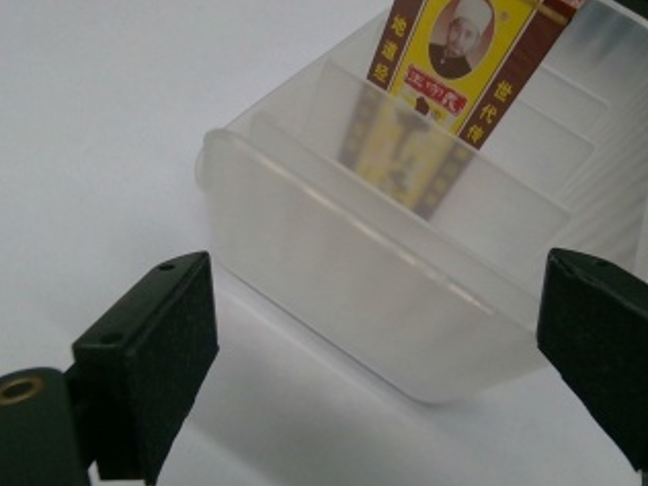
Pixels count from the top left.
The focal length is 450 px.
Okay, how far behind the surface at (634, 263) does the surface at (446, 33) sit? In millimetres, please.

34 mm

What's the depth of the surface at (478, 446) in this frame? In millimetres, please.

187 mm

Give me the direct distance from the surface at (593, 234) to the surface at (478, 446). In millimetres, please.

100 mm

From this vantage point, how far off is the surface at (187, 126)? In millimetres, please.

240 mm

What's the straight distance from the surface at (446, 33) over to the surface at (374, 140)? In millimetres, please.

57 mm

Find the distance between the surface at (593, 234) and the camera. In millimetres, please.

171 mm

